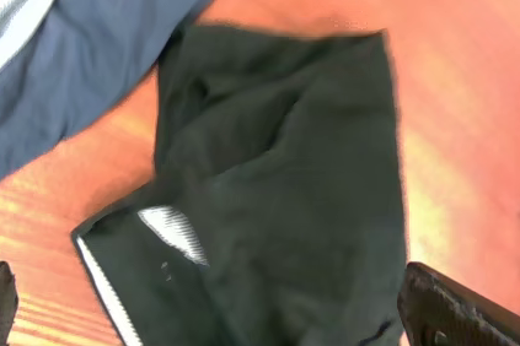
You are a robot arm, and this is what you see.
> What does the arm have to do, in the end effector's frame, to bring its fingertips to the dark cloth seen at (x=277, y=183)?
In the end effector's own frame, reaching the dark cloth seen at (x=277, y=183) takes a move of 5.3 centimetres right, 9.8 centimetres down and 20.0 centimetres forward.
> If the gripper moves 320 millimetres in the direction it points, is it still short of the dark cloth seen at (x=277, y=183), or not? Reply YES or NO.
NO.
